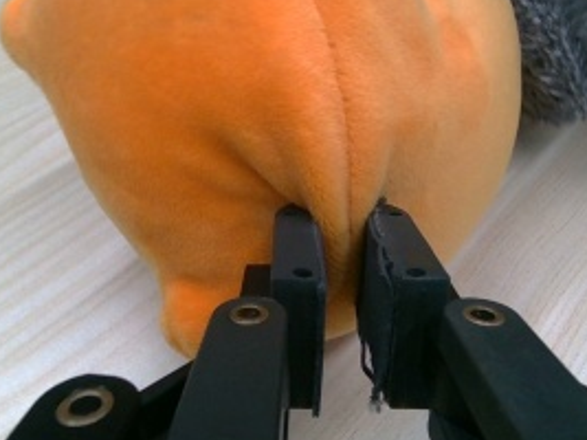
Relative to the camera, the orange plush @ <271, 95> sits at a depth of 88 mm.
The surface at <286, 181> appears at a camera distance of 91 mm.
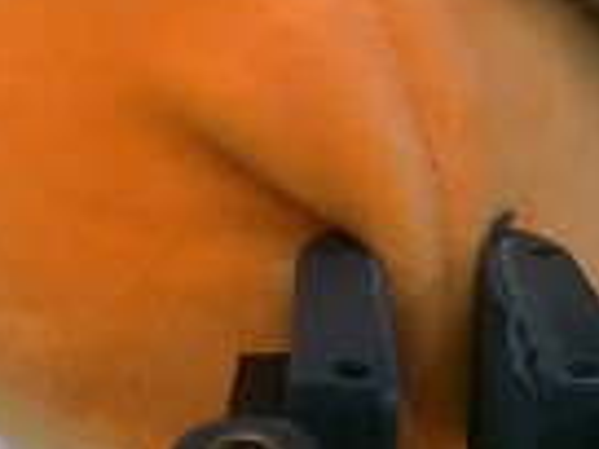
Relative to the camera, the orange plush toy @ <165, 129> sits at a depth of 94 mm.
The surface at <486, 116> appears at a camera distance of 94 mm.
